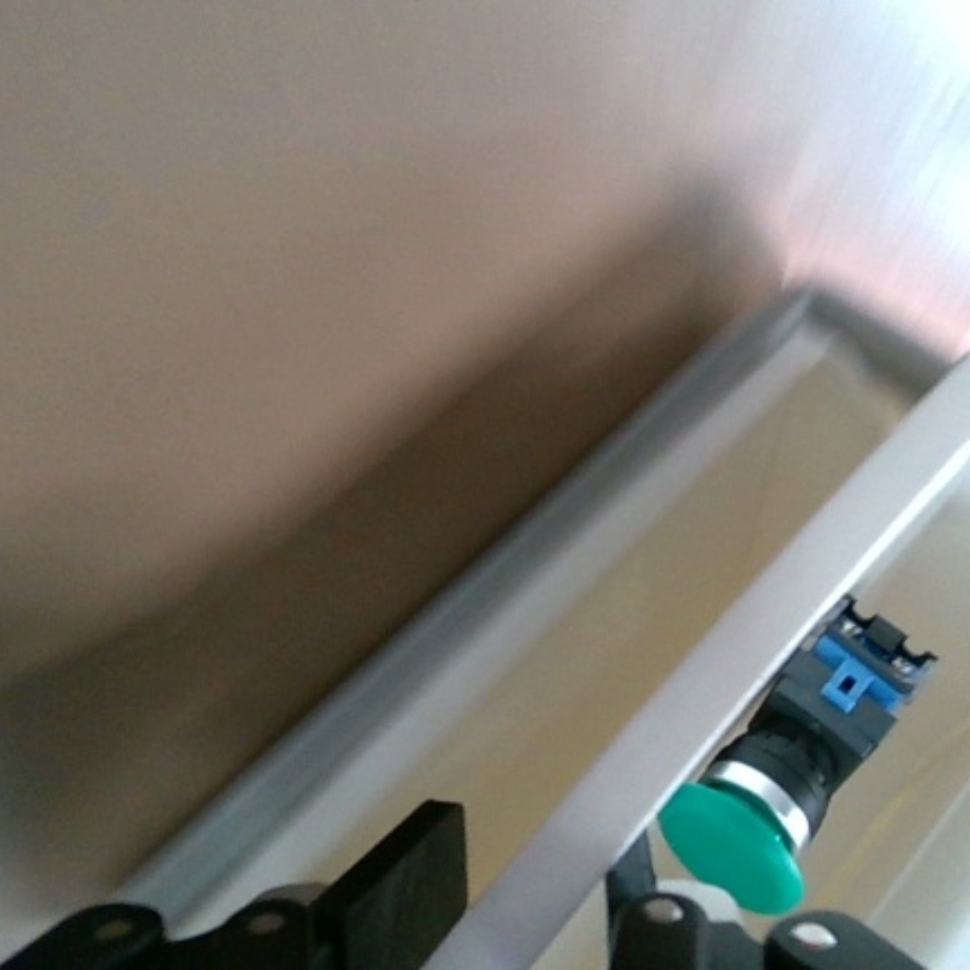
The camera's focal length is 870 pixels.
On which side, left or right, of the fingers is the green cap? Right.
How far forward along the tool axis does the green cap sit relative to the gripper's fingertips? 1.0 cm.
